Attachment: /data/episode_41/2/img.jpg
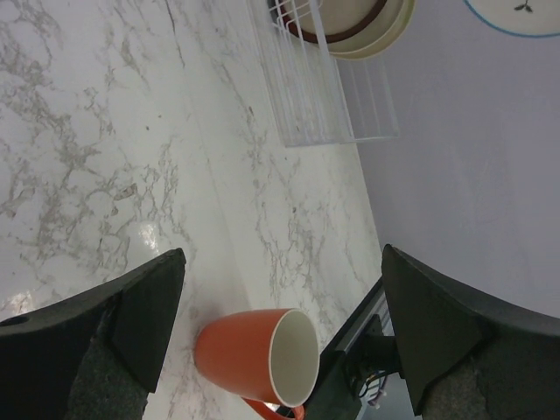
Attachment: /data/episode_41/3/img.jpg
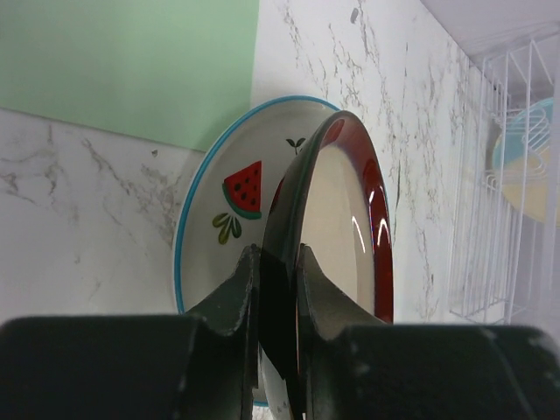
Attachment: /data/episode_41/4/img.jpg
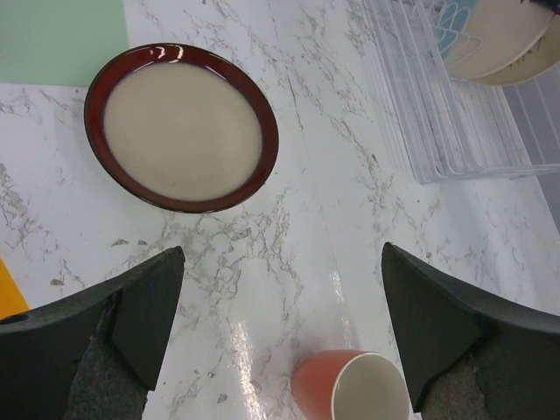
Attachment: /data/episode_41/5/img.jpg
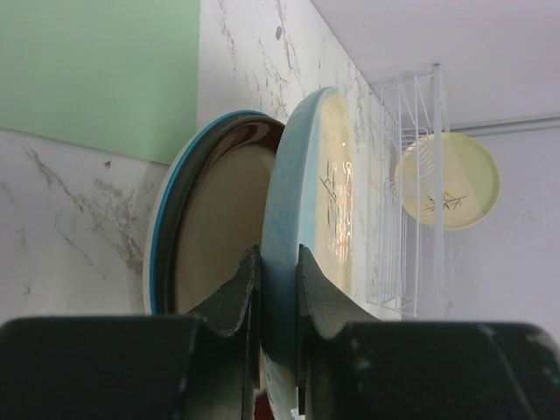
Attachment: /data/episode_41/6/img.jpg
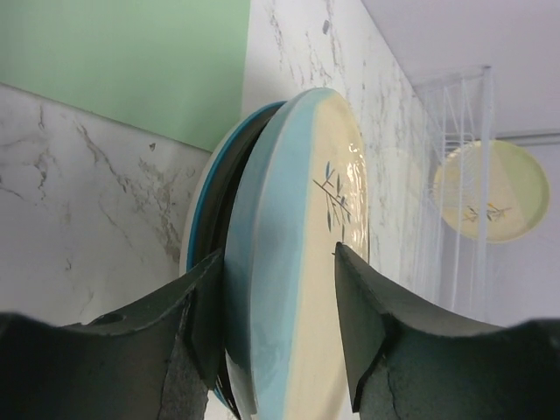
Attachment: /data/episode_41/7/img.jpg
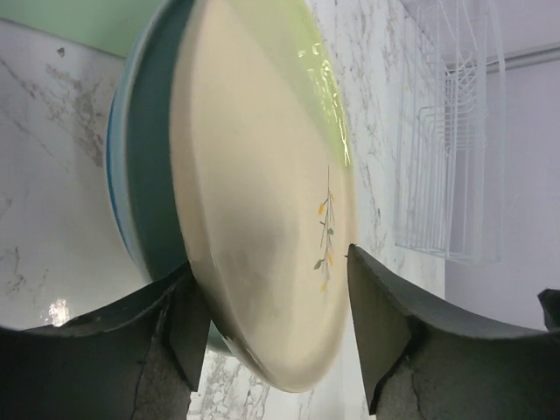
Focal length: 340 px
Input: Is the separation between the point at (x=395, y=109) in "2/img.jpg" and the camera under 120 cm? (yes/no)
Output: Yes
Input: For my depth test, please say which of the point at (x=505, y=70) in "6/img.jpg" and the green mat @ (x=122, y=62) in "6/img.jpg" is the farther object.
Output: The point at (x=505, y=70) in "6/img.jpg"
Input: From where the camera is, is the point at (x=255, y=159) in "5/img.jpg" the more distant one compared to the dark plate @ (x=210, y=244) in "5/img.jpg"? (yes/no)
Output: Yes
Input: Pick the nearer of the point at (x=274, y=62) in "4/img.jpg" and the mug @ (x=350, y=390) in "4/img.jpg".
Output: The mug @ (x=350, y=390) in "4/img.jpg"
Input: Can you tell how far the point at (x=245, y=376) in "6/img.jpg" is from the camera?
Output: Around 12.5 cm
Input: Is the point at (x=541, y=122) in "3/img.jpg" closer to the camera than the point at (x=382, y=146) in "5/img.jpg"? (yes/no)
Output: Yes
